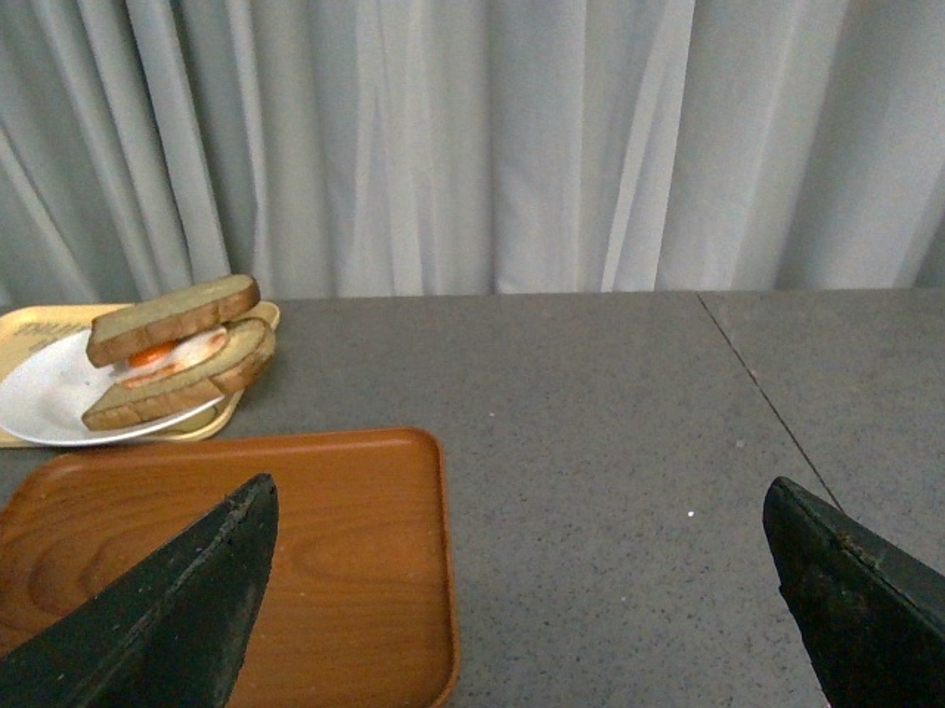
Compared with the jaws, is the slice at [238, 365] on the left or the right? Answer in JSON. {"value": "left"}
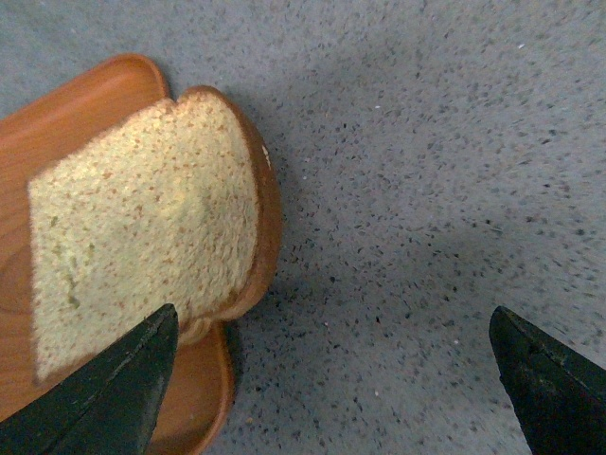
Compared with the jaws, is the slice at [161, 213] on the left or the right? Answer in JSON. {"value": "left"}
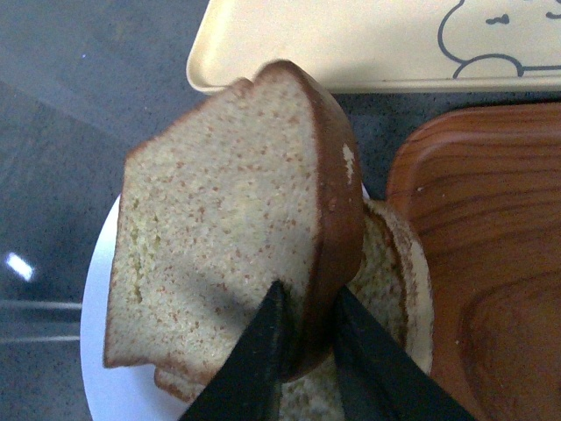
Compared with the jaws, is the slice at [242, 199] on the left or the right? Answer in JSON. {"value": "left"}
